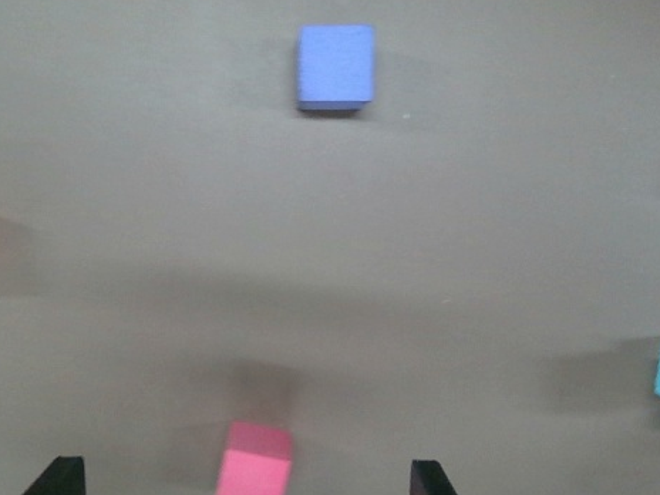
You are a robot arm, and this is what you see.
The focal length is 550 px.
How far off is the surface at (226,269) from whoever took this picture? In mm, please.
approx. 517 mm
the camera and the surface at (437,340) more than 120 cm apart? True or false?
false
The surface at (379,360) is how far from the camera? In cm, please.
approx. 54.5 cm
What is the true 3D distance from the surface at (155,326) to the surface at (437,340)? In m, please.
approx. 0.274 m
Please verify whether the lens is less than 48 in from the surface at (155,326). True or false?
true
